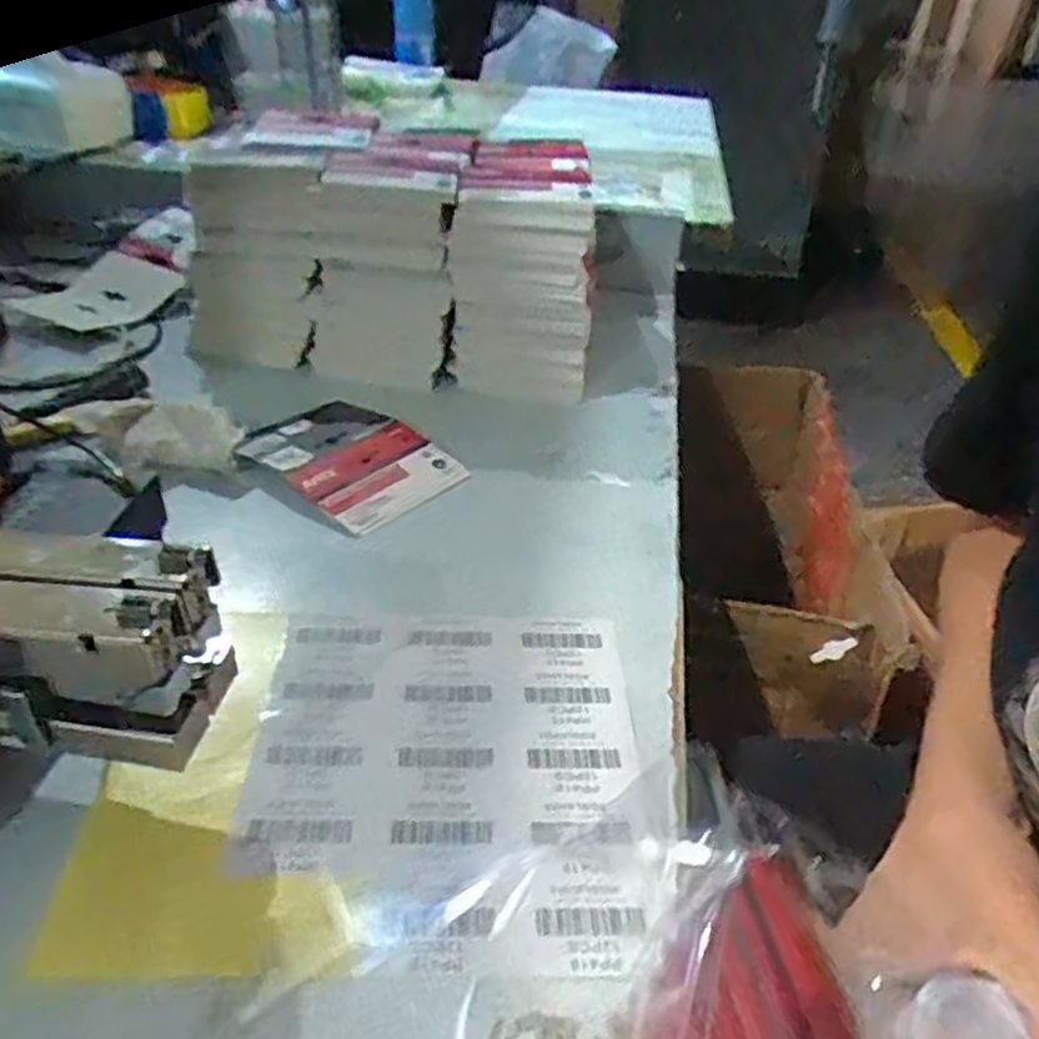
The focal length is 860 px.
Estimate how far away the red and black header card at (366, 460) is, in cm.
60.6
